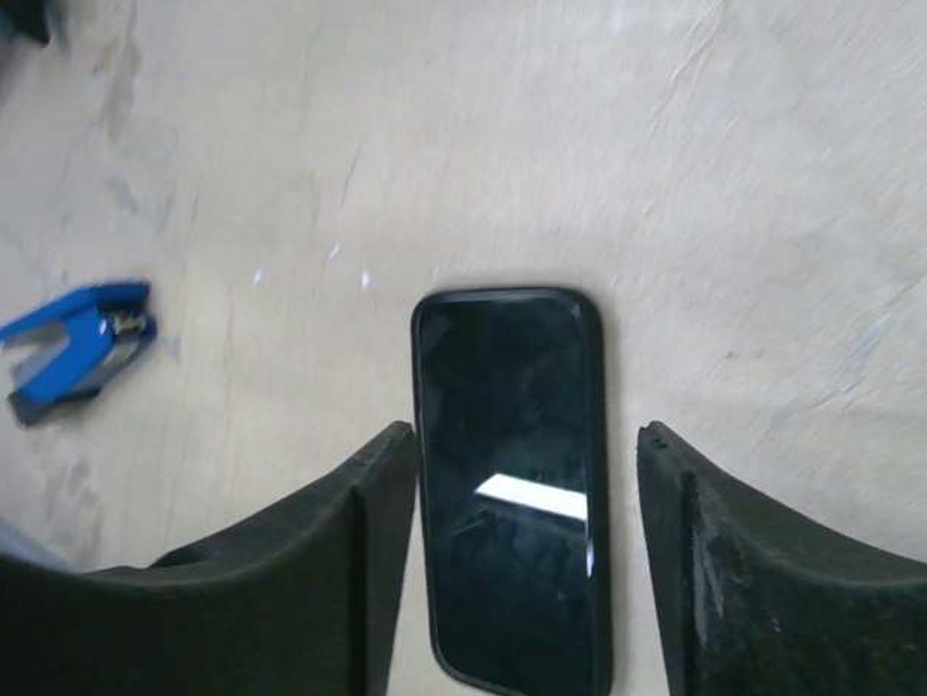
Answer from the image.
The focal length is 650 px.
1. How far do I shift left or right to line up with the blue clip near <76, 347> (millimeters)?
left by 249
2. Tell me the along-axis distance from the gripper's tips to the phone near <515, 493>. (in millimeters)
27
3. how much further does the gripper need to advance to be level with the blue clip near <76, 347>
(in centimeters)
14.7
